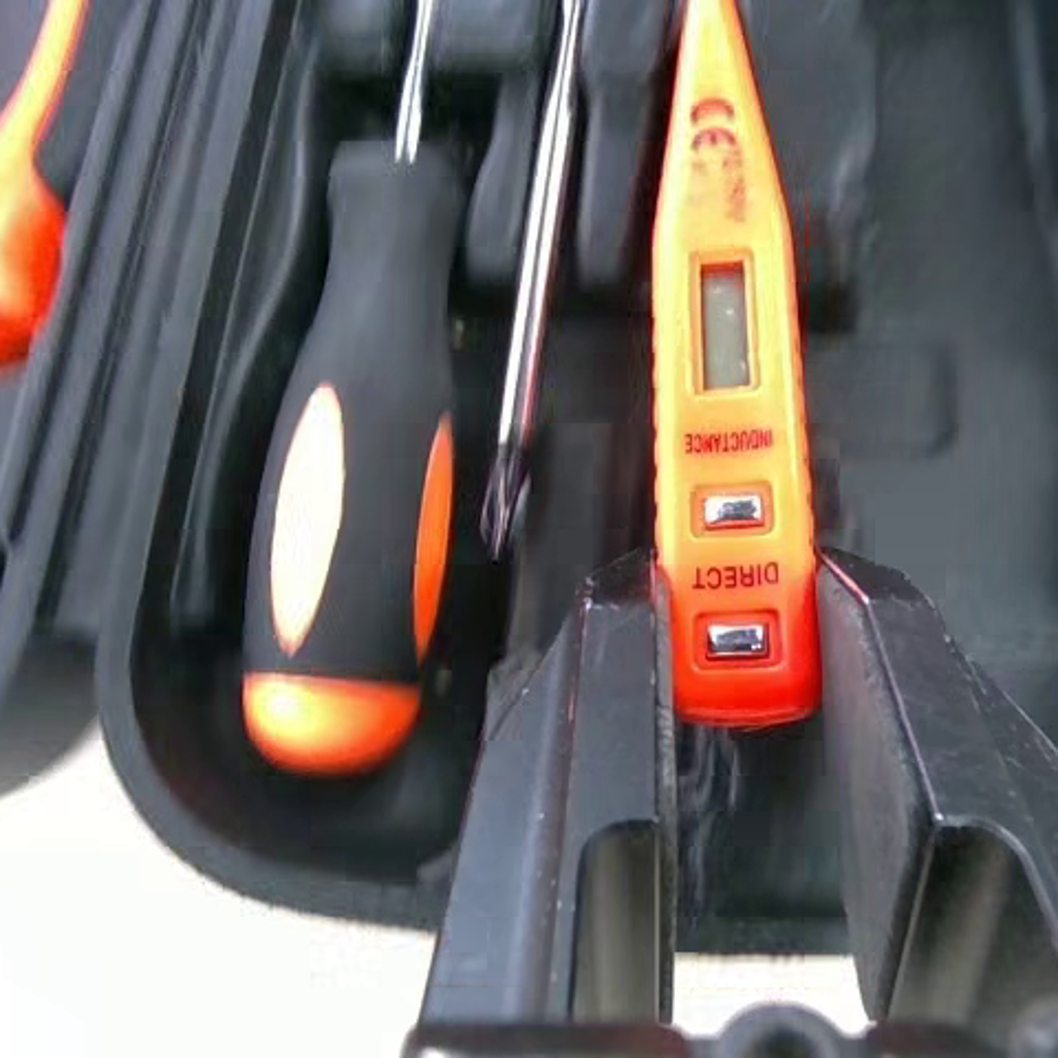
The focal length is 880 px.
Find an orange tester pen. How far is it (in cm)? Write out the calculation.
Pixel: (721, 375)
Edge pixels: (656, 366), (799, 360)
Size in the image = sqrt((799 - 656)^2 + (366 - 360)^2) = 143 px
Physical size ≈ 1.7 cm
Distance = focal length * physical size / size in the image = 880 * 1.7 / 143 = 10.5 cm
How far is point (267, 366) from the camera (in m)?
0.115
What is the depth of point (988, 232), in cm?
13.2
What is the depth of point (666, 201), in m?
0.111
